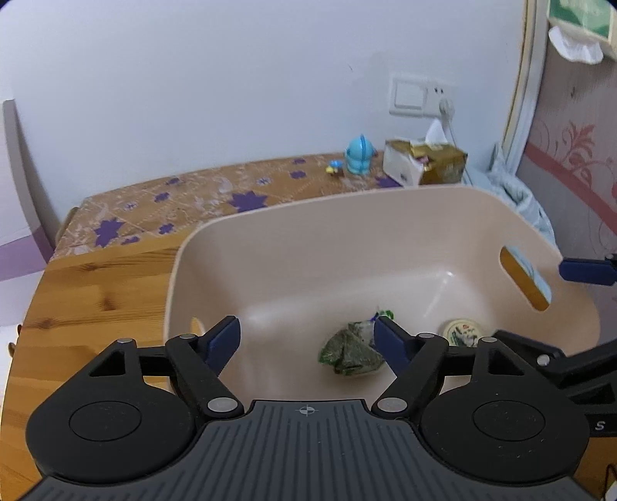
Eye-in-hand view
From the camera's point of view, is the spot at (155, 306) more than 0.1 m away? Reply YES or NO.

YES

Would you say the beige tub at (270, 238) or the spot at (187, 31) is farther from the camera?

the spot at (187, 31)

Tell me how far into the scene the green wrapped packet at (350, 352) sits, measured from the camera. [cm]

22.6 cm

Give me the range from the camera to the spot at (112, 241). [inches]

15.0 in

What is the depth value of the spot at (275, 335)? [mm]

271 mm

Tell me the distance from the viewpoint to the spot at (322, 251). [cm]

26.7 cm

